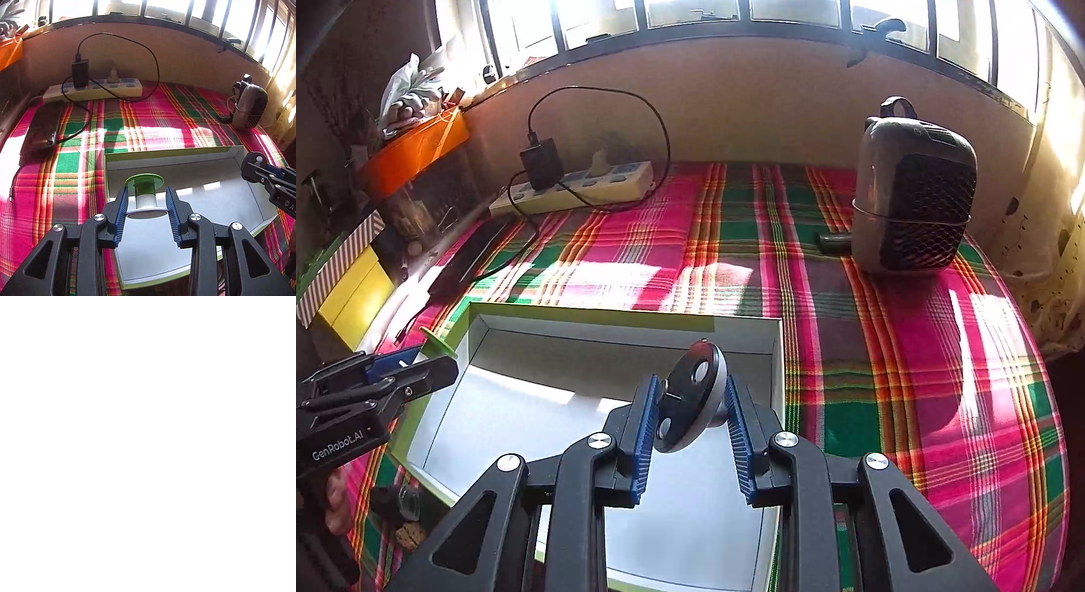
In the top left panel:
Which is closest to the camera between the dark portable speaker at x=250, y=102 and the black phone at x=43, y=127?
The black phone.
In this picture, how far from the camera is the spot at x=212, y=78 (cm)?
Roughly 45.8 cm.
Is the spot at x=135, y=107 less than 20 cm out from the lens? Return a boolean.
False
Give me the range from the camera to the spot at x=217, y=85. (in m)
Roughly 0.482 m.
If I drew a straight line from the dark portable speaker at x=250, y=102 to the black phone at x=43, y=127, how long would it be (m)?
Roughly 0.448 m.
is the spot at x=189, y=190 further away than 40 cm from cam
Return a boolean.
False
